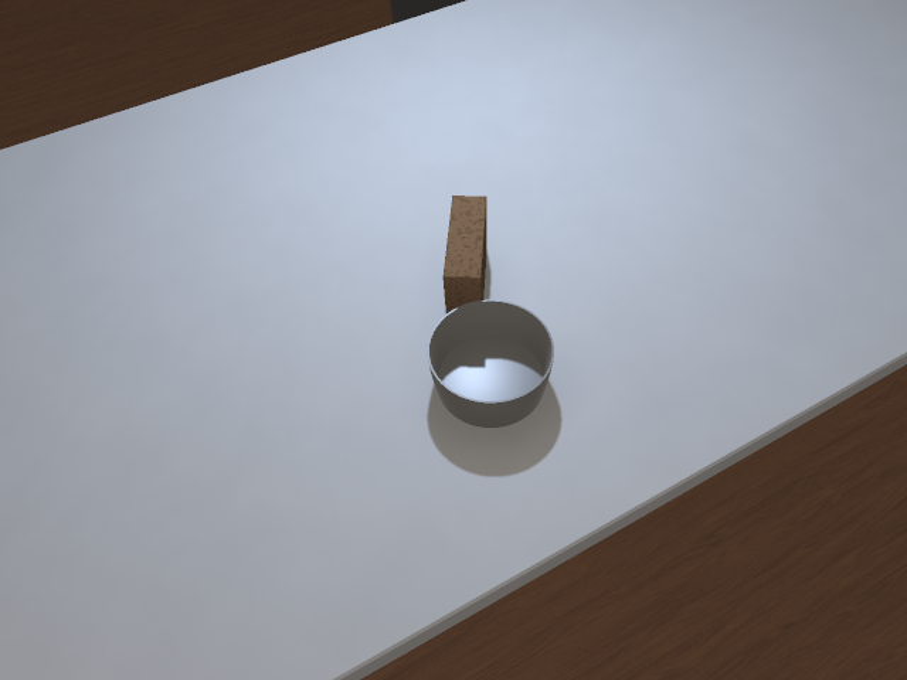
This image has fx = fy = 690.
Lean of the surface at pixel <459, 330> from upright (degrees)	6
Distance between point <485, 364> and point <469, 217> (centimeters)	13
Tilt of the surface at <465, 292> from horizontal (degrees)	90
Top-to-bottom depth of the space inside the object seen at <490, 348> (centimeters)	4
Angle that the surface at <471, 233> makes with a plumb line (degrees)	90
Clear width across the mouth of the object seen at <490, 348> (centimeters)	10
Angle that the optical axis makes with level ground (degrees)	53
